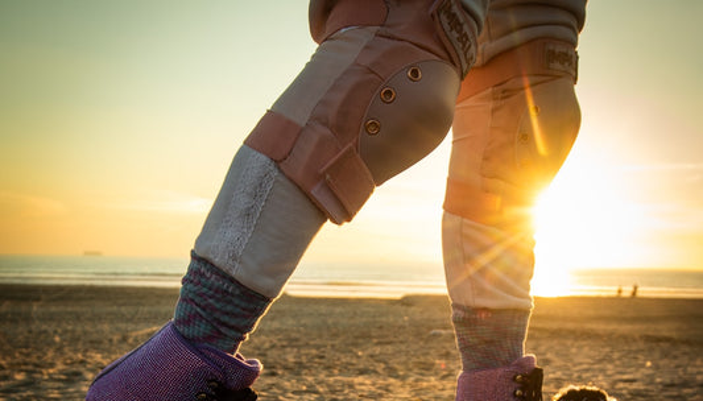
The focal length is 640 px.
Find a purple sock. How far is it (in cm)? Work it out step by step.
Location: (216, 308)
Opposite edges: (182, 280), (248, 333)
Size in the image = √((248 - 182)² + (333 - 280)²) = 85 px
Real size ≈ 9.5 cm
Distance = focal length · real size / size in the image = 640 · 9.5 / 85 = 71.5 cm
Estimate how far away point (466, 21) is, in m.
0.840
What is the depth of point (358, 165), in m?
0.748
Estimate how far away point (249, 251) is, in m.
0.706
